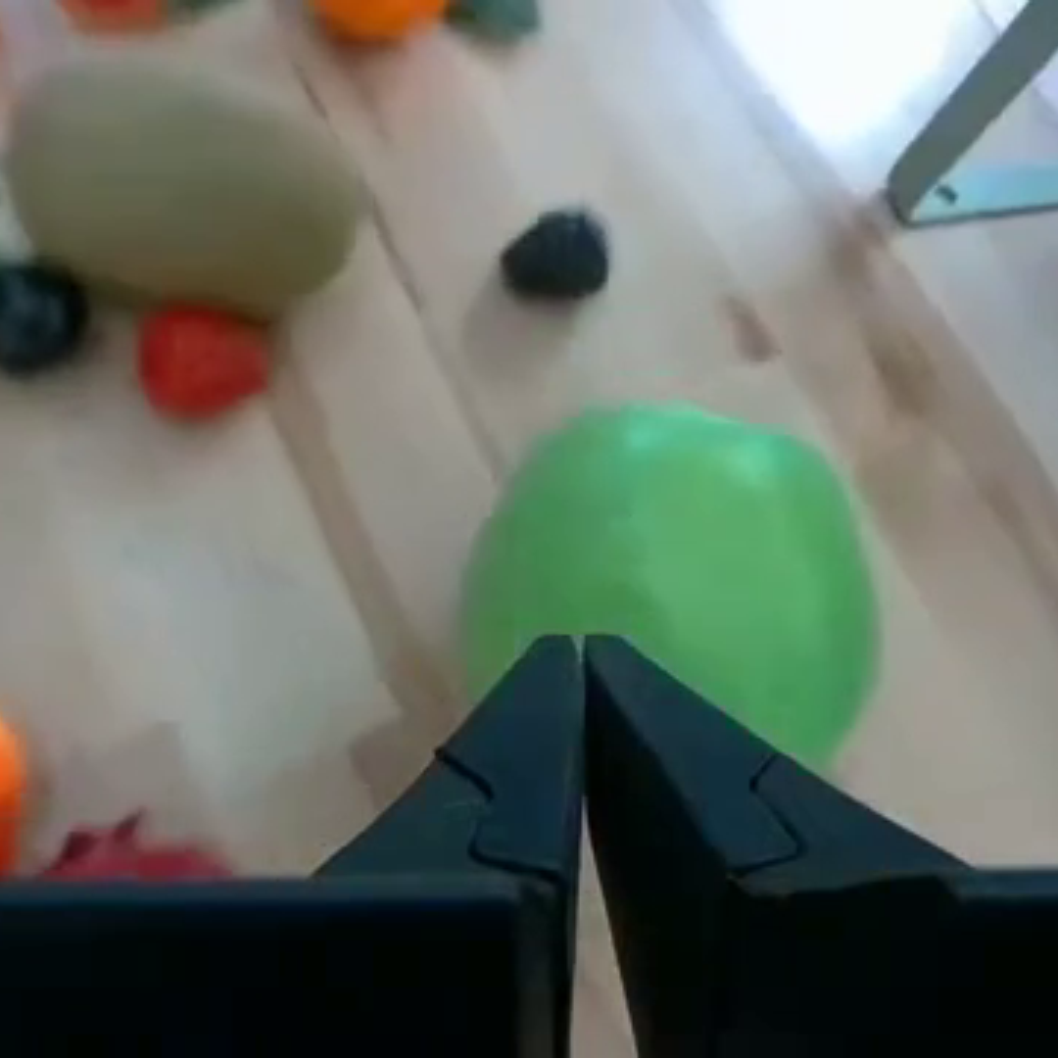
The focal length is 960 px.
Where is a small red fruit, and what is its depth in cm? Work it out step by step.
Pixel: (198, 348)
Edges: (139, 362), (265, 362)
Apparent span = 265 - 139 = 126 px
True span: about 2.6 cm
Depth = focal length * true span / apparent span = 960 * 2.6 / 126 = 19.8 cm
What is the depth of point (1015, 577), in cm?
25.2
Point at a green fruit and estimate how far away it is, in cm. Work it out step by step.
Pixel: (183, 192)
Edges: (8, 145), (353, 231)
Apparent span = sqrt((353 - 8)^2 + (231 - 145)^2) = 356 px
True span: about 7.0 cm
Depth = focal length * true span / apparent span = 960 * 7.0 / 356 = 18.9 cm
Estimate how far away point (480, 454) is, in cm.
22.9
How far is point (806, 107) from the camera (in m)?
0.287
